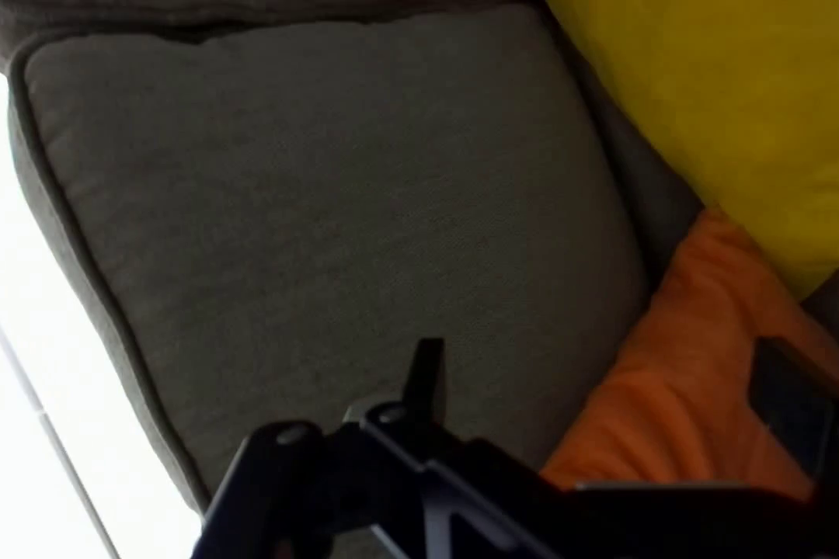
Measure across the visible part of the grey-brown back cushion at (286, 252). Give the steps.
True size ≈ 46.9 cm
Edges: (70, 281), (625, 209)
Size in pixels = √((625 − 70)² + (281 − 209)²) = 560 px
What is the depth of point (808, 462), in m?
0.131
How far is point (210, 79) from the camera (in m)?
0.385
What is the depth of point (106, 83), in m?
0.360
